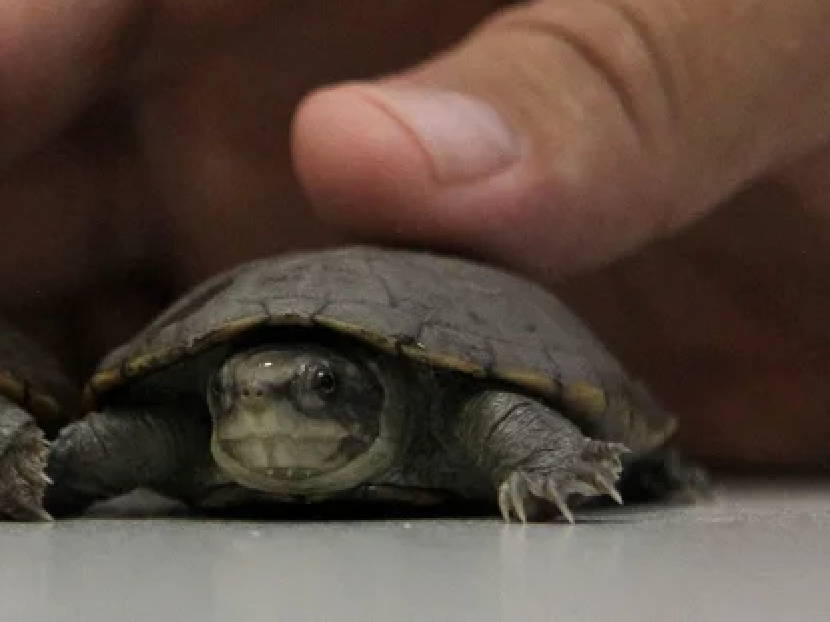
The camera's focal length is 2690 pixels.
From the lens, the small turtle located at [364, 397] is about 0.305 m away.
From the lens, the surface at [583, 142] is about 0.309 m away.
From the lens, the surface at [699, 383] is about 0.386 m away.
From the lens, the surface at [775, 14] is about 0.316 m away.
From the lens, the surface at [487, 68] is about 0.313 m away.
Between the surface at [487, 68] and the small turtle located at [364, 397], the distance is 0.041 m.
